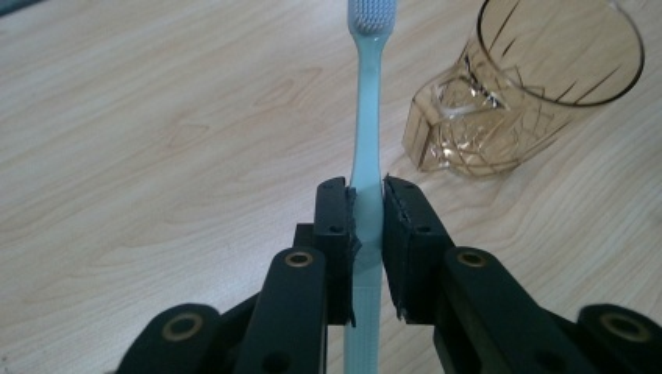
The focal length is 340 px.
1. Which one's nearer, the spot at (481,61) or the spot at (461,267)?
spot at (461,267)
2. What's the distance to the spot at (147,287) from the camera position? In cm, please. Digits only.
21.1
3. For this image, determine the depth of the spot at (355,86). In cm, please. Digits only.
26.7
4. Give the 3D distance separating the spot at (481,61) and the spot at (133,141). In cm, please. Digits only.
23.4
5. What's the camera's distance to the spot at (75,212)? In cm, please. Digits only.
22.6
